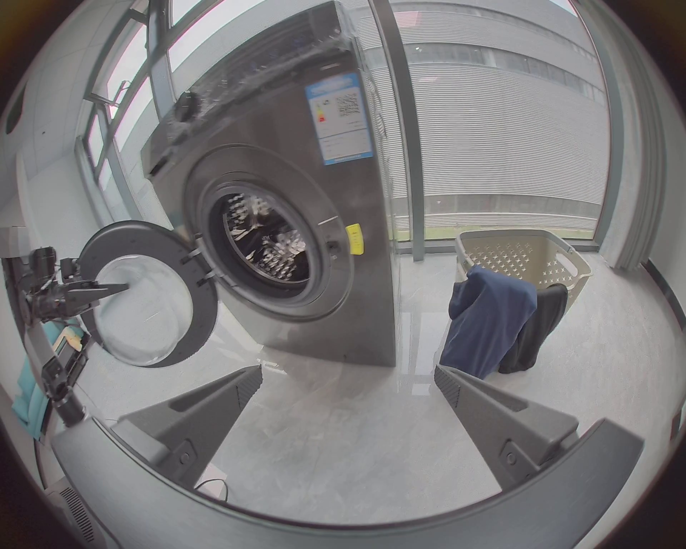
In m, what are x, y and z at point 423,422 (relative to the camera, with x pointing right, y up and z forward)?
(0.224, -0.414, 0.408)

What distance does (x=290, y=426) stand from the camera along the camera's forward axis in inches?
18.36

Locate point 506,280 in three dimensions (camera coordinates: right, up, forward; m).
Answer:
(0.322, -0.012, 0.293)

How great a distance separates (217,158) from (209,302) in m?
0.392

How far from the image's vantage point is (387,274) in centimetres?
32.7

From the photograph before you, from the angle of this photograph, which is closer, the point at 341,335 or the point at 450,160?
the point at 341,335

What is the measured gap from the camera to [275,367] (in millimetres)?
652

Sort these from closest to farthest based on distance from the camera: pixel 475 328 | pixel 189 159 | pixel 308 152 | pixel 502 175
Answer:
pixel 308 152
pixel 189 159
pixel 475 328
pixel 502 175

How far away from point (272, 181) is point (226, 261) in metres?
0.304

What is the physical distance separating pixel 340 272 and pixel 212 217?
1.084 feet

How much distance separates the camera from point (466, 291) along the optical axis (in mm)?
378

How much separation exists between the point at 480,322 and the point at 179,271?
0.730 m

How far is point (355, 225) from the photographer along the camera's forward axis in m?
0.282

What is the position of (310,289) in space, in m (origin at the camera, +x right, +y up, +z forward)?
(-0.074, -0.034, 0.413)

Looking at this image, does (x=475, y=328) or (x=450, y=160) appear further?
(x=450, y=160)

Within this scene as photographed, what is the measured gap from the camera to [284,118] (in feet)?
0.654

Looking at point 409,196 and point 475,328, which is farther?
point 409,196

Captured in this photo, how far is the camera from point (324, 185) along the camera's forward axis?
25.4 cm

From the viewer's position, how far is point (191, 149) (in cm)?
24.6

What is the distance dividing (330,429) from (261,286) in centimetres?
47.2

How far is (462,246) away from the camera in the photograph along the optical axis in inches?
17.21

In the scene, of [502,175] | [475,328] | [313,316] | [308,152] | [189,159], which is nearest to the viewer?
[308,152]

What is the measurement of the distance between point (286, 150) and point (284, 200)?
84mm
